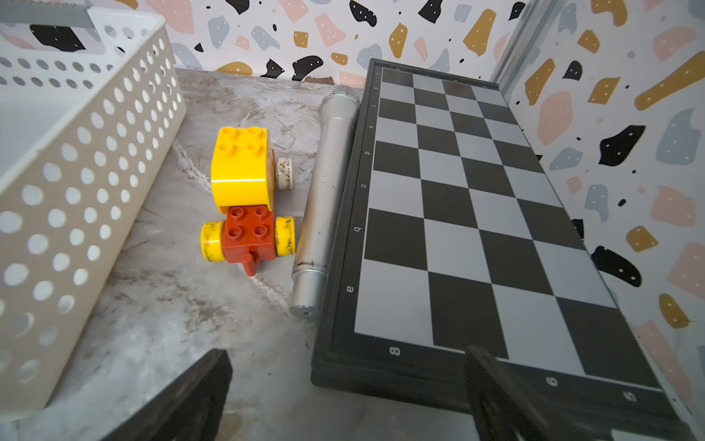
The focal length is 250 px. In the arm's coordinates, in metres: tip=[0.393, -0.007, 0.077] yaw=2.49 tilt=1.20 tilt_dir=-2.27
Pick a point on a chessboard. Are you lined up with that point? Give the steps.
Chessboard: at (347, 358)
Where the gripper would land if lowered straight down: (342, 375)
Gap right in the image ≈ 0.002 m
Gap up in the image ≈ 0.007 m
Image right, in the arm's axes = (cos(yaw), sin(yaw)) = (cos(2.49), sin(2.49)) = (-0.795, 0.606)
Image up, in the arm's axes = (-sin(yaw), cos(yaw)) = (-0.606, -0.795)
Move = gap right × image right + gap up × image up = 0.002 × (-0.795, 0.606) + 0.007 × (-0.606, -0.795) = (-0.006, -0.004) m
New position = tip + move = (0.393, -0.007) + (-0.006, -0.004) = (0.387, -0.011) m
Length of the move = √((-0.006)² + (-0.004)²) = 0.007 m
Lined up (within 0.02 m)? 0.007 < 0.02, so yes
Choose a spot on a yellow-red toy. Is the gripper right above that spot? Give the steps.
Yellow-red toy: at (244, 198)
Where the gripper would land if lowered straight down: (342, 375)
Gap right in the image ≈ -0.065 m
Gap up in the image ≈ 0.085 m
Image right, in the arm's axes = (cos(yaw), sin(yaw)) = (cos(2.49), sin(2.49)) = (-0.795, 0.606)
Image up, in the arm's axes = (-sin(yaw), cos(yaw)) = (-0.606, -0.795)
Move = gap right × image right + gap up × image up = -0.065 × (-0.795, 0.606) + 0.085 × (-0.606, -0.795) = (0.000, -0.107) m
New position = tip + move = (0.393, -0.007) + (0.000, -0.107) = (0.393, -0.114) m
Length of the move = √(0.000² + (-0.107)²) = 0.107 m
Lined up (within 0.02 m)? 0.107 ≥ 0.02, so no
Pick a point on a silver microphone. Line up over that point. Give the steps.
Silver microphone: at (324, 198)
Where the gripper would land if lowered straight down: (342, 375)
Gap right in the image ≈ -0.015 m
Gap up in the image ≈ 0.110 m
Image right, in the arm's axes = (cos(yaw), sin(yaw)) = (cos(2.49), sin(2.49)) = (-0.795, 0.606)
Image up, in the arm's axes = (-sin(yaw), cos(yaw)) = (-0.606, -0.795)
Move = gap right × image right + gap up × image up = -0.015 × (-0.795, 0.606) + 0.110 × (-0.606, -0.795) = (-0.055, -0.097) m
New position = tip + move = (0.393, -0.007) + (-0.055, -0.097) = (0.338, -0.104) m
Length of the move = √((-0.055)² + (-0.097)²) = 0.112 m
Lined up to begin with (within 0.02 m)? 0.112 ≥ 0.02, so no
